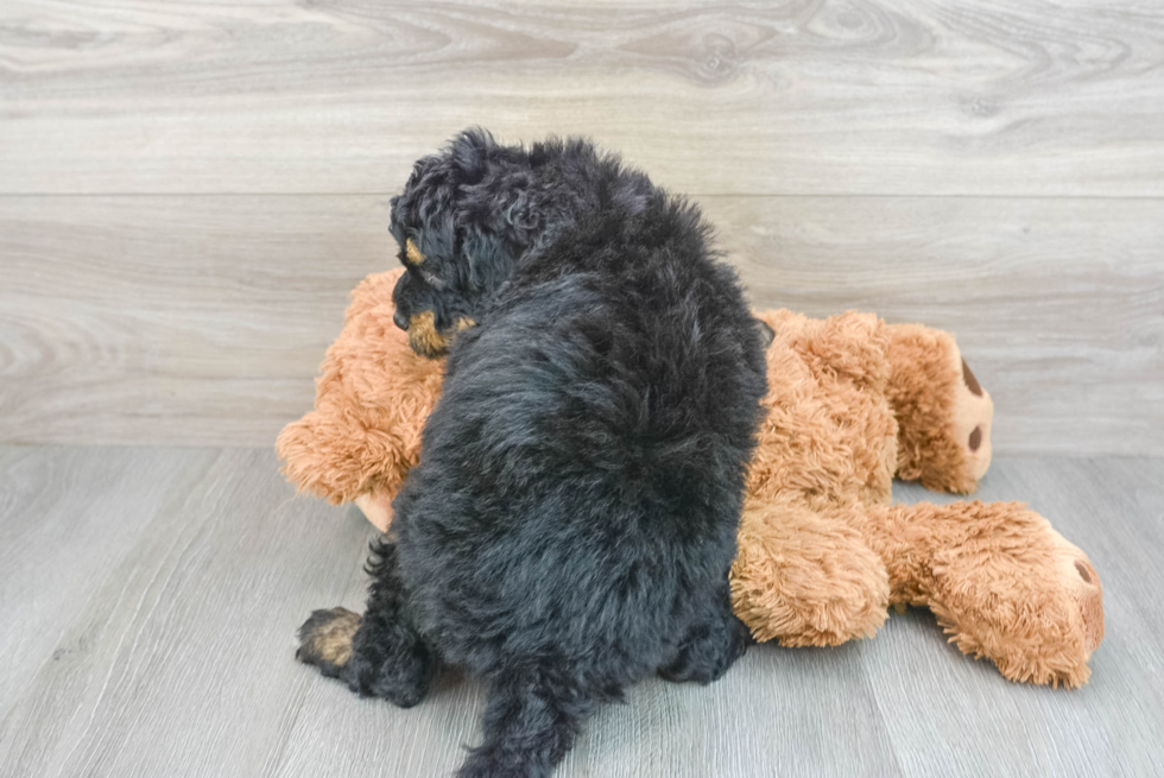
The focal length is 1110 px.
| sensor-to-tan teddy bear plush toy distance | 25 inches |
